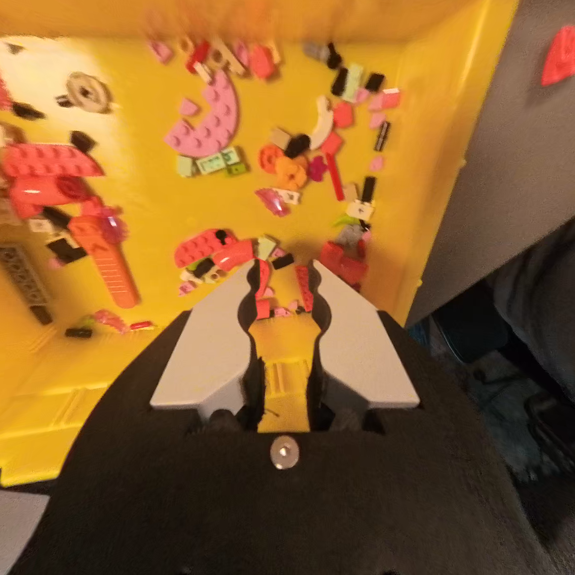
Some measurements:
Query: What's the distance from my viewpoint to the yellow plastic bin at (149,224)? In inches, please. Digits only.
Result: 6.4
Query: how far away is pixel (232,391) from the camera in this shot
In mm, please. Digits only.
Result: 68
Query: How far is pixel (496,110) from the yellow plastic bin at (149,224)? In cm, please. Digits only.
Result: 23.9
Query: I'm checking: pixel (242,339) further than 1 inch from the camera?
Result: Yes
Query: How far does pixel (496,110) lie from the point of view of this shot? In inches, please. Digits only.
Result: 6.1
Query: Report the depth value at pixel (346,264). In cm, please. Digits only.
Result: 19.8
